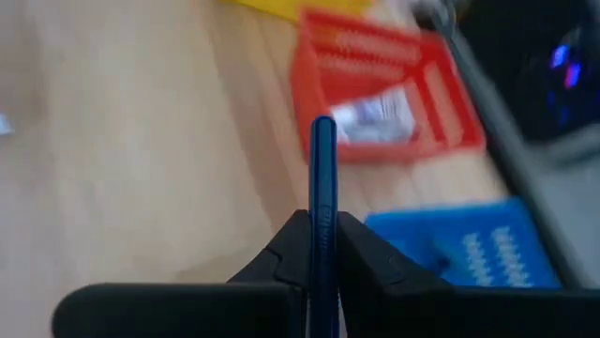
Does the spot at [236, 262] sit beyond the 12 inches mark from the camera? no
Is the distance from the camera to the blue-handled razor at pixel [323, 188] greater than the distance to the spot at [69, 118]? no
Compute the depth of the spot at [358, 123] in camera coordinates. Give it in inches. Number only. 10.0
